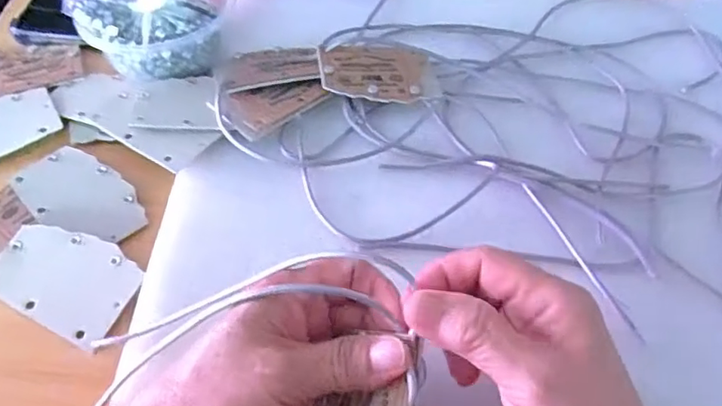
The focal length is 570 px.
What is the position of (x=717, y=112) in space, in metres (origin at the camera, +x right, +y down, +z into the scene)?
(0.255, -0.065, 0.410)

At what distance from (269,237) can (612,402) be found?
7.96 inches

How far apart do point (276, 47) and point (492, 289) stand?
28.4cm

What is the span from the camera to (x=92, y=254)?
1.093 feet

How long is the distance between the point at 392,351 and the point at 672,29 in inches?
15.38

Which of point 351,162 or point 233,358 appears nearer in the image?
point 233,358

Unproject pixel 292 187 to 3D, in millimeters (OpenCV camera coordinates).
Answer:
(-43, -10, 362)

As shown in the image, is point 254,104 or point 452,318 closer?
point 452,318

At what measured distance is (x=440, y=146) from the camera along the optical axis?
1.265 feet

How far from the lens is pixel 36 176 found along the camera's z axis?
1.210 ft

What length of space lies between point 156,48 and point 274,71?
82 millimetres

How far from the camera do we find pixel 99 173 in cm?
37.2

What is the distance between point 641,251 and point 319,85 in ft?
0.771

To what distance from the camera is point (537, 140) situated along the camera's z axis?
0.394 meters

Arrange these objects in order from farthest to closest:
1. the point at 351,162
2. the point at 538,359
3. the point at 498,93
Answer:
the point at 498,93
the point at 351,162
the point at 538,359

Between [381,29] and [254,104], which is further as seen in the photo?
[381,29]

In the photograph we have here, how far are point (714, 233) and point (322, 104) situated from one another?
265 mm

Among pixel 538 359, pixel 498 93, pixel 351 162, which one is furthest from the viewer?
pixel 498 93

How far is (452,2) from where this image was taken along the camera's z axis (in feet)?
1.569

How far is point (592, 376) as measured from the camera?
0.217 metres

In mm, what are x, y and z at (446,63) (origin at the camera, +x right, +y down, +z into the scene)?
(64, -104, 428)

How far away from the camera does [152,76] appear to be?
40.9 cm

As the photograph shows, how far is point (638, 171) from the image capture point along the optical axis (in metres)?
0.376
